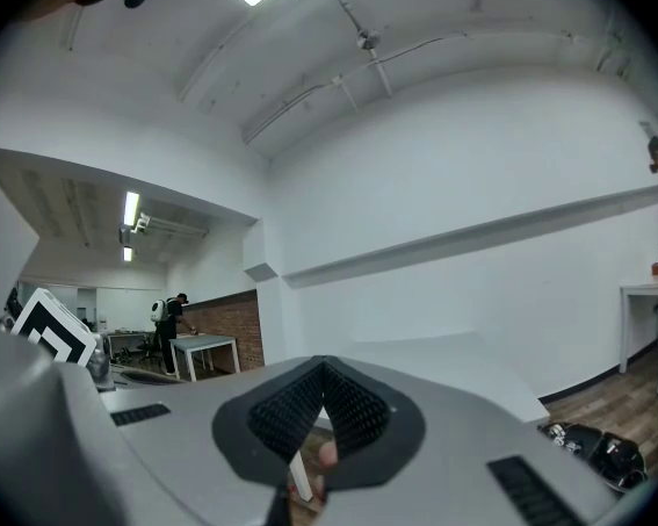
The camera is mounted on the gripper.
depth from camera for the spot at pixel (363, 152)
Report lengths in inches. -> Depth: 57.1 inches.
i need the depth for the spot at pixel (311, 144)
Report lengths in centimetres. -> About 178.1 centimetres.
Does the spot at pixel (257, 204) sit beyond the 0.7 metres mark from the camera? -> yes
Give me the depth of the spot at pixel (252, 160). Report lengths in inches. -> The spot at pixel (252, 160) sits about 72.7 inches away.
